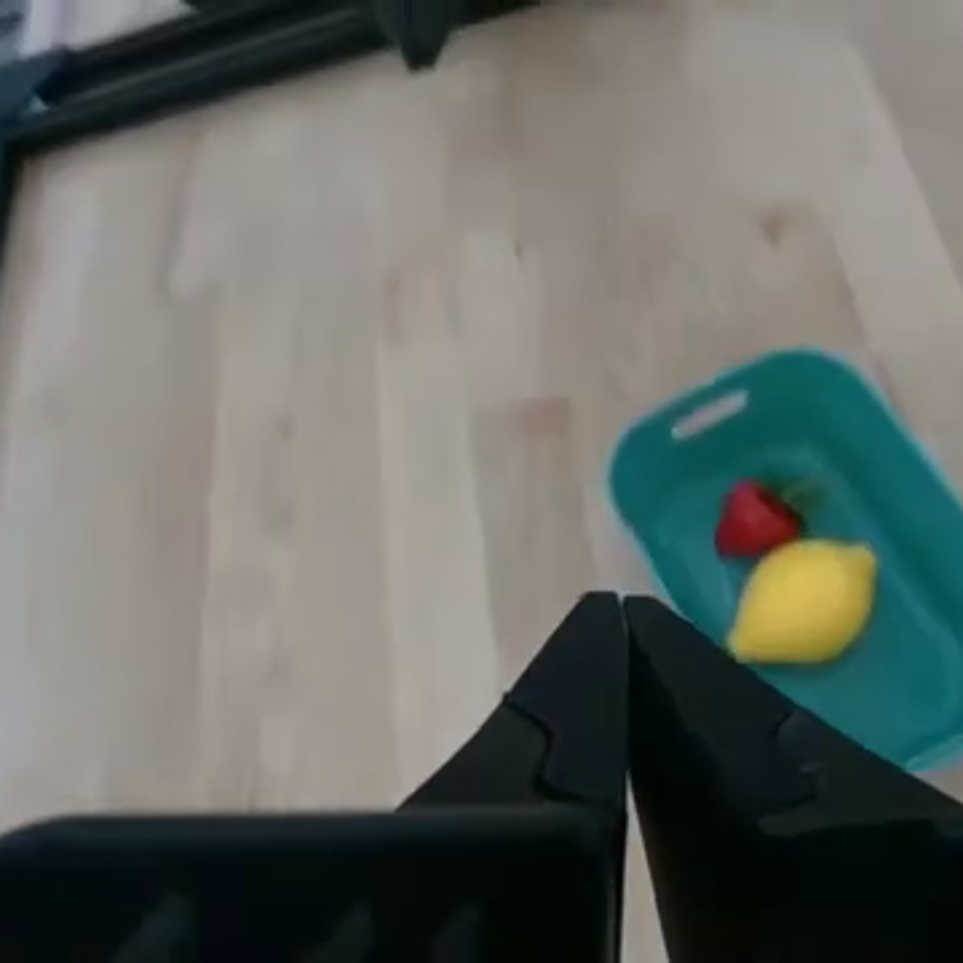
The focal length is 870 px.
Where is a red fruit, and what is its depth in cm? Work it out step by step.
Pixel: (761, 517)
Edges: (718, 518), (798, 518)
Span in the image = 798 − 718 = 80 px
True span ≈ 3.1 cm
Distance = focal length × true span / span in the image = 870 × 3.1 / 80 = 33.7 cm
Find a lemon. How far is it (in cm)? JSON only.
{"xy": [803, 600], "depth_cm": 30.8}
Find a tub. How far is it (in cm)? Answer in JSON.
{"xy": [945, 667], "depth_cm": 32.1}
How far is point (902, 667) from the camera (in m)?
0.325
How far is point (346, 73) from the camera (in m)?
0.552
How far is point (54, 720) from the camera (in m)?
0.403
